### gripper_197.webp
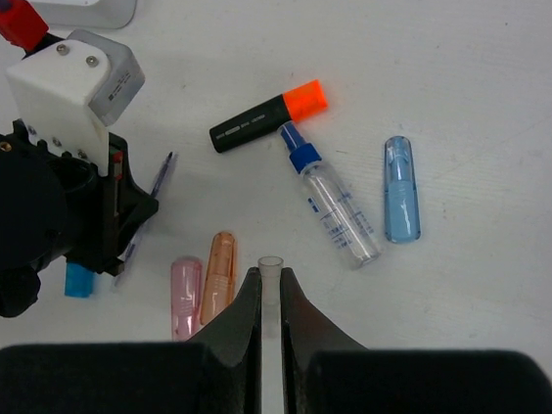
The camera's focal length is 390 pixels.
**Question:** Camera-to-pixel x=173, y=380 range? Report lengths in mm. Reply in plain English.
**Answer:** Somewhere near 32 mm.

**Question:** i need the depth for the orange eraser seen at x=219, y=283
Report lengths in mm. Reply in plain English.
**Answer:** About 333 mm from the camera.

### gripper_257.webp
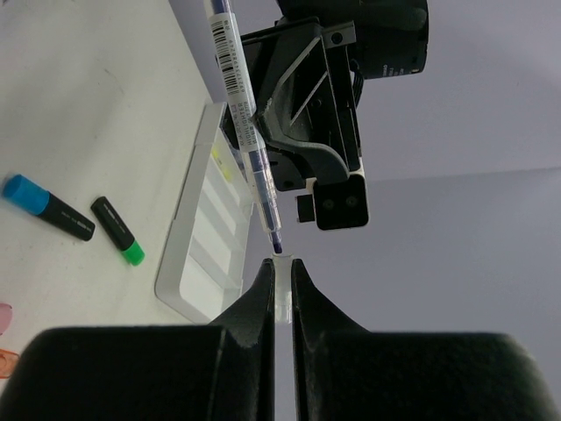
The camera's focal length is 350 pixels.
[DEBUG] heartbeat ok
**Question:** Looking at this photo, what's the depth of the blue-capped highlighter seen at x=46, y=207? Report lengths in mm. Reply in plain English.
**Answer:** Depth: 332 mm.

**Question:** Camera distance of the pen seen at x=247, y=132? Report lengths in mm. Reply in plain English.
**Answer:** About 129 mm from the camera.

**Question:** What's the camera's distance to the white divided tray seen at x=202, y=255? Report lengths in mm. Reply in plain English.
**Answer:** 656 mm or so.

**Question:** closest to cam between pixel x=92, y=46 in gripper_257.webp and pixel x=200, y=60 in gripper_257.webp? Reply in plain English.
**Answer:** I'd say pixel x=92, y=46 in gripper_257.webp.

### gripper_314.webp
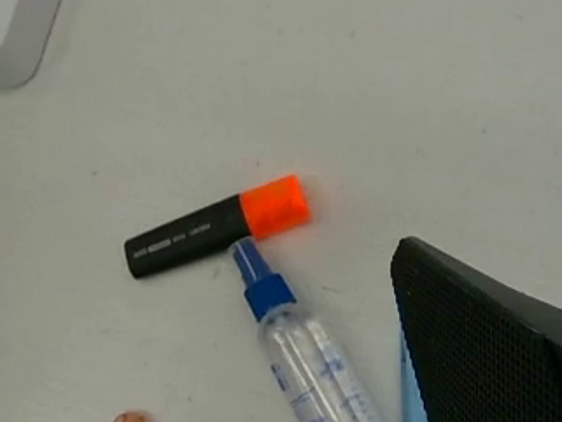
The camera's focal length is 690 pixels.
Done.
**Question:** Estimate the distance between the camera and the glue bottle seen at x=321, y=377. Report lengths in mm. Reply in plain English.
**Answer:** That's 332 mm.

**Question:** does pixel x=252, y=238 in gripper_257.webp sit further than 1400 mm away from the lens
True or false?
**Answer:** False.

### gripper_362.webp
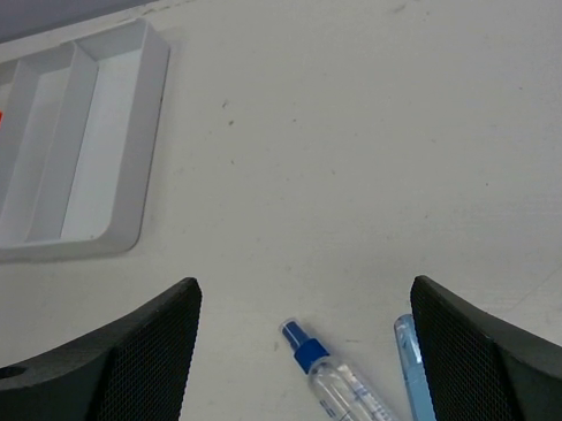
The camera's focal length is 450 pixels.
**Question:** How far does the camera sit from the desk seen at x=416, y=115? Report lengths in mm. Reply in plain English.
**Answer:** Estimated at 393 mm.

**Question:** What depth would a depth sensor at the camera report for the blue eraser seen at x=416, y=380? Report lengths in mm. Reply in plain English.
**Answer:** It's about 302 mm away.

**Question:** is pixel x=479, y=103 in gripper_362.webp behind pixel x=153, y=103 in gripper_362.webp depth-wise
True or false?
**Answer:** False.

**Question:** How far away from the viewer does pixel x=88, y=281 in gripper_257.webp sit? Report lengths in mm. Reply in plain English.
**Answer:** It's roughly 398 mm from the lens.

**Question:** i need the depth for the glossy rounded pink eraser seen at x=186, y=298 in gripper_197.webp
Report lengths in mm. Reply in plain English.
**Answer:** Close to 339 mm.

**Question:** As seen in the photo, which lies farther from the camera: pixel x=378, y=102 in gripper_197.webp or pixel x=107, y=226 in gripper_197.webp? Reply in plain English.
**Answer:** Pixel x=378, y=102 in gripper_197.webp is farther.

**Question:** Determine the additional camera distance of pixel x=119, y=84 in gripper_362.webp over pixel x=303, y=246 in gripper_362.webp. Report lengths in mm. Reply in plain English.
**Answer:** 174 mm farther.

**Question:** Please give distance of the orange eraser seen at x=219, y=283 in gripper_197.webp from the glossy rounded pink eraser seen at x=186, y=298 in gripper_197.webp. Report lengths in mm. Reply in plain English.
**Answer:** My estimate is 34 mm.

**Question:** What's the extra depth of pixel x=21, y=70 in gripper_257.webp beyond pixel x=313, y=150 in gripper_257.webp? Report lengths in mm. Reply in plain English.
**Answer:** Pixel x=21, y=70 in gripper_257.webp is farther by 145 mm.

